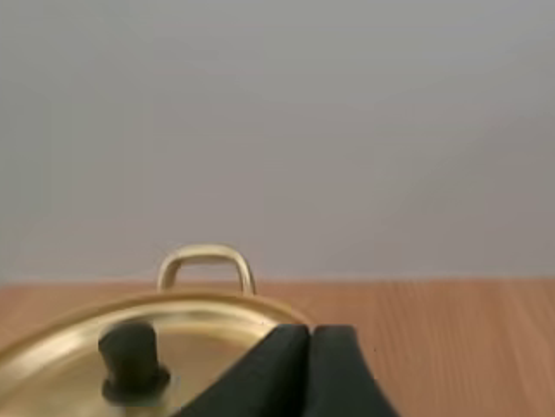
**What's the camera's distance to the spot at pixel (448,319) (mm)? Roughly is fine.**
452

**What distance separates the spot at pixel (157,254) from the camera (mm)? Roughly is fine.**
540

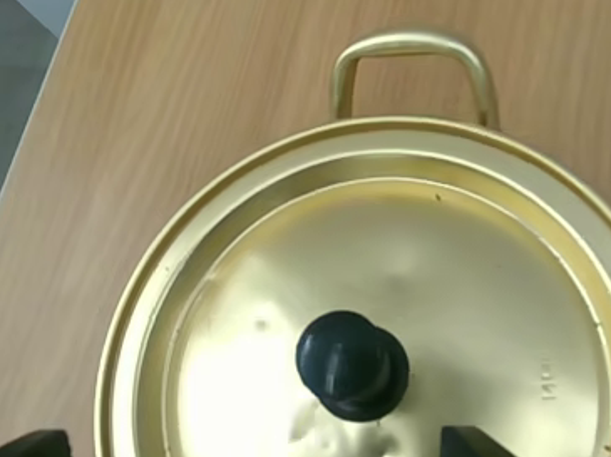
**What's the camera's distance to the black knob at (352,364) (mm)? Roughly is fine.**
158

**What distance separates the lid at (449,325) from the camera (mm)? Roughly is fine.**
183

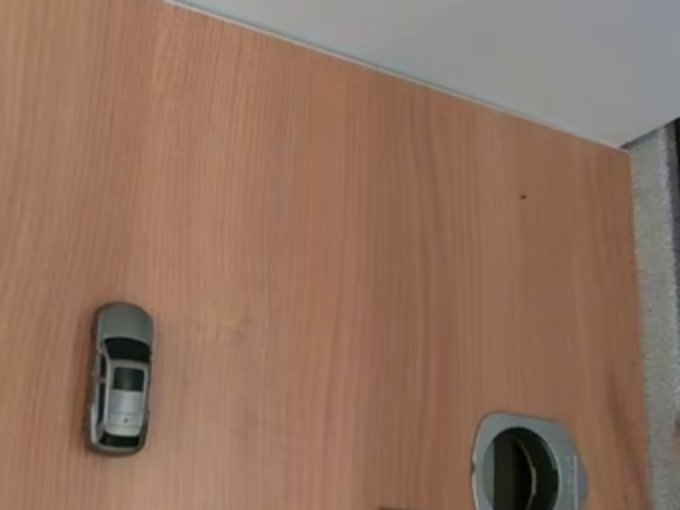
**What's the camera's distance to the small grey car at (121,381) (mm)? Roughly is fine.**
319

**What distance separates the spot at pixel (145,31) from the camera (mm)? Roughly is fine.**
397

